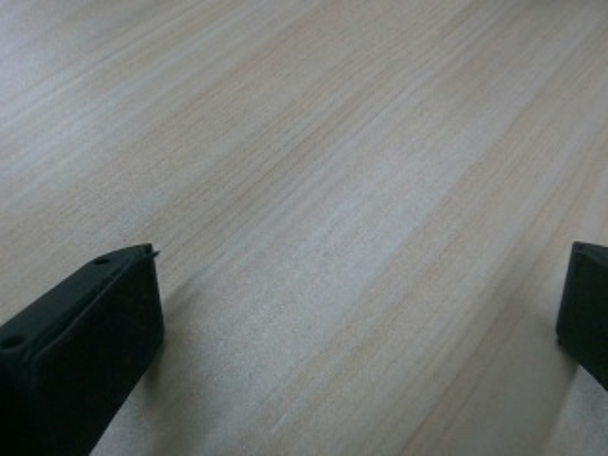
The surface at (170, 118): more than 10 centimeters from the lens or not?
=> Yes.
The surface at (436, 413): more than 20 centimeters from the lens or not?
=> No.
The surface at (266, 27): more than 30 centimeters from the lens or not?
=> No.
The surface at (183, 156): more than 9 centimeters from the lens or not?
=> Yes.
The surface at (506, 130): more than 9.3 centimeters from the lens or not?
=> Yes.
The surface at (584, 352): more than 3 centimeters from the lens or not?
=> Yes.
